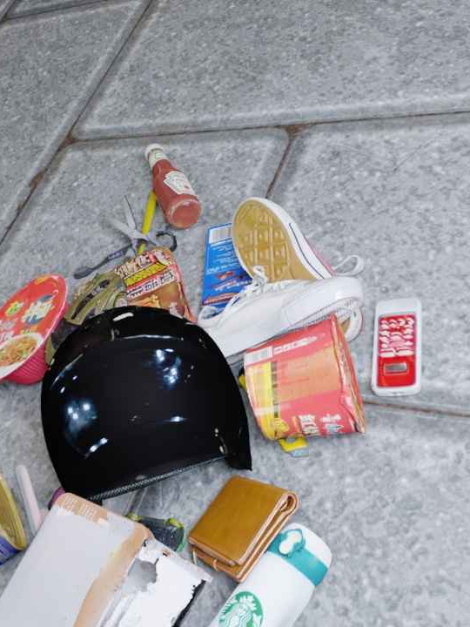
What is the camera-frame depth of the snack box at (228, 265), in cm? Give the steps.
Edge pixels: (225, 223), (218, 313)
Real size across the view ≈ 13.0 cm
Size in pixels = √((225 - 218)² + (313 - 223)²) = 90 px
Focal length ≈ 800 px
Depth = focal length · real size / size in pixels = 800 · 13.0 / 90 = 115.6 cm
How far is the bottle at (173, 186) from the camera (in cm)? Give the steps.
Edge pixels: (151, 144), (190, 226)
Real size across the view ≈ 15.0 cm
Size in pixels = √((190 - 151)² + (226 - 144)²) = 91 px
Depth = focal length · real size / size in pixels = 800 · 15.0 / 91 = 131.9 cm
